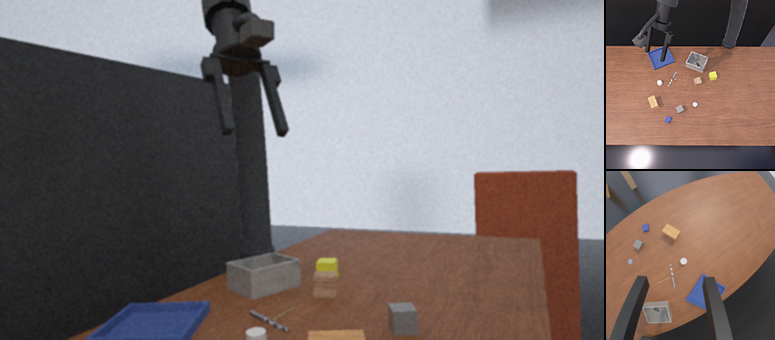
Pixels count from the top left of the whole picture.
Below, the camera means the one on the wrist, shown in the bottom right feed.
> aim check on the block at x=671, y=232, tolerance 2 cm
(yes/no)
no
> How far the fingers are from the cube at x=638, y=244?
11.9 in
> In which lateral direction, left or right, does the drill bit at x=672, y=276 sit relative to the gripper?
left
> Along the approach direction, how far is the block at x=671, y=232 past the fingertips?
10.4 in
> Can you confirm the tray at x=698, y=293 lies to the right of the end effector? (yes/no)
yes
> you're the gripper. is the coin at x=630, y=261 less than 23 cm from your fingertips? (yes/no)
no
